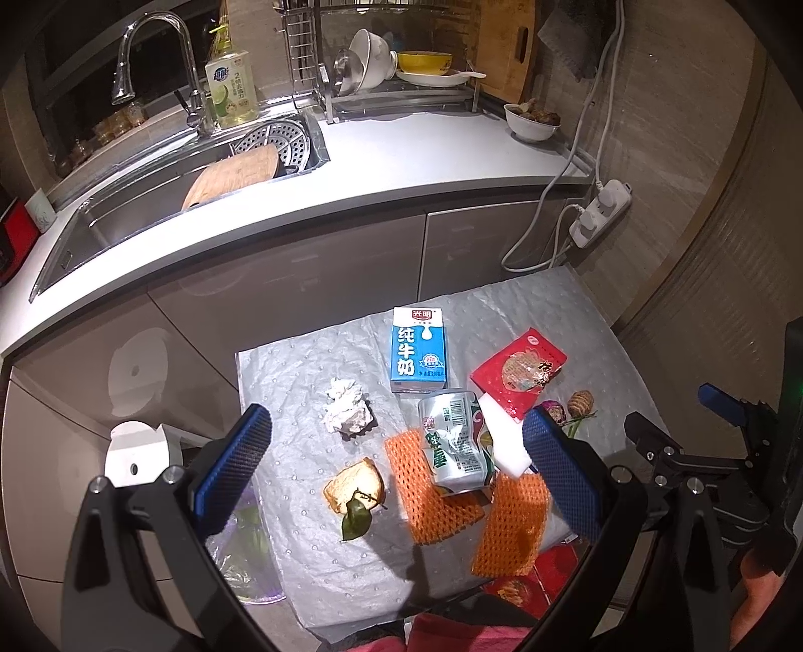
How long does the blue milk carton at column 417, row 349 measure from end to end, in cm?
11.0 centimetres
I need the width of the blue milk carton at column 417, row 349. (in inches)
2.6 inches
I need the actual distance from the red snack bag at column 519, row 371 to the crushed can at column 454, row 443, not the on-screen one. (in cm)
13.9 centimetres
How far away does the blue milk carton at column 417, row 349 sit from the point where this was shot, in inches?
14.7 inches
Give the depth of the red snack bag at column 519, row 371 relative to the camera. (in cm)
37.0 centimetres
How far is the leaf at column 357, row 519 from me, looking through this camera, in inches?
11.3 inches
